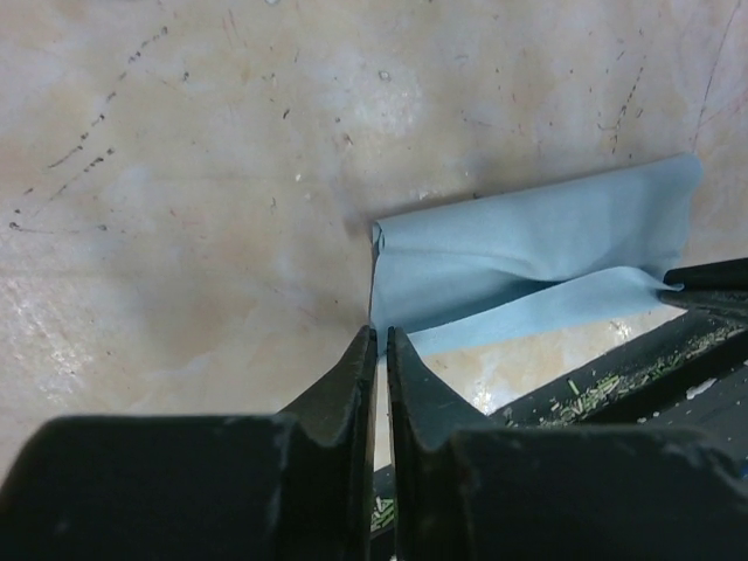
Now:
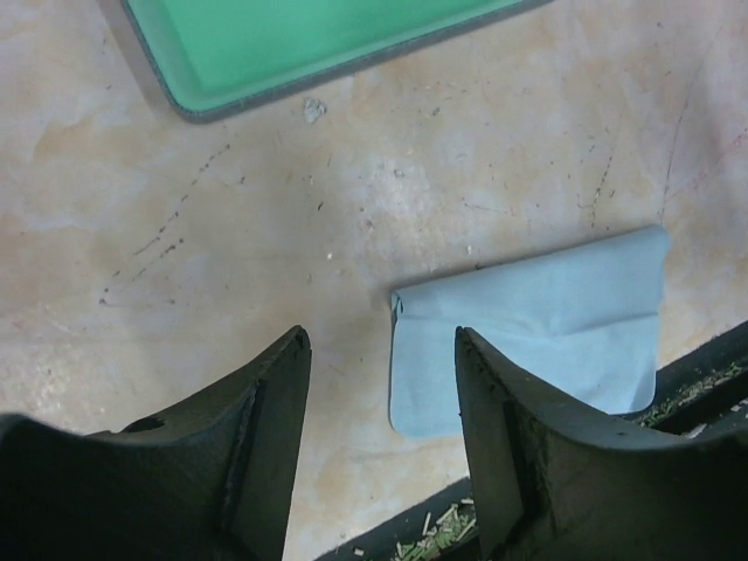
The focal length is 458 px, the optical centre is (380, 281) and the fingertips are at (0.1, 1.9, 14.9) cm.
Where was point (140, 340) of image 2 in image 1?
[67, 273]
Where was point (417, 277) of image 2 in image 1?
[404, 205]
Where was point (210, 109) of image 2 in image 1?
out of view
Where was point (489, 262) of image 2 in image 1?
[489, 190]
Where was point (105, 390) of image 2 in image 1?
[26, 333]
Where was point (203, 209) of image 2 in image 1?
[137, 112]
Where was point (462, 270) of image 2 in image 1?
[457, 199]
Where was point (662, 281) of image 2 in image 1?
[686, 218]
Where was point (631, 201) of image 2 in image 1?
[661, 124]
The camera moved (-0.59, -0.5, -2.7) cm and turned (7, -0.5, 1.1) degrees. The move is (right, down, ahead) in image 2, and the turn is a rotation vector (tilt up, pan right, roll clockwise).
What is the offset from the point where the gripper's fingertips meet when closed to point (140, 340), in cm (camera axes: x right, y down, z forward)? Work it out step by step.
Same point in image 1: (67, 273)
Lens distortion: small
Corrected for the turn = (67, 273) rotated by (-7, 0.5, -1.1) degrees = (71, 335)
Parallax in x = 71 − 140 = -69 px
Pixels from centre = 71 − 380 = -309 px
Depth = (focal length × move right − pixels from centre × move ahead) / parallax = (458 × (-0.59) − (-309) × (-2.7)) / (-69) = (-270.22 − 834.3) / (-69) = -1104.52 / (-69) = 16.0 cm
Right of the camera = (x − centre x) × depth / focal length = (140 − 380) × 16.0 / 458 = -8.4 cm
Down from the camera = (y − centre y) × depth / focal length = (340 − 281) × 16.0 / 458 = 2.1 cm
Offset = (right, down, depth) − fingertips = (-8.4, 2.1, 16.0) − (0.1, 1.9, 14.9) = (-8.5, 0.2, 1.1) cm
Between the fingers? no
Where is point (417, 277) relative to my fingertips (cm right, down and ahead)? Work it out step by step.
Same point in image 1: (404, 205)
Lens distortion: small
Corrected for the turn = (404, 205) rotated by (-7, 0.5, -1.1) degrees = (407, 261)
Parallax in y = 261 − 277 = -16 px
Pixels from centre = 261 − 281 = -20 px
Depth = (focal length × move down − pixels from centre × move ahead) / parallax = (458 × (-0.5) − (-20) × (-2.7)) / (-16) = (-229 − 54) / (-16) = -283 / (-16) = 17.7 cm
Right of the camera = (x − centre x) × depth / focal length = (417 − 380) × 17.7 / 458 = 1.4 cm
Down from the camera = (y − centre y) × depth / focal length = (277 − 281) × 17.7 / 458 = -0.2 cm
Offset = (right, down, depth) − fingertips = (1.4, -0.2, 17.7) − (0.1, 1.9, 14.9) = (1.3, -2.1, 2.8) cm
Between the fingers? no
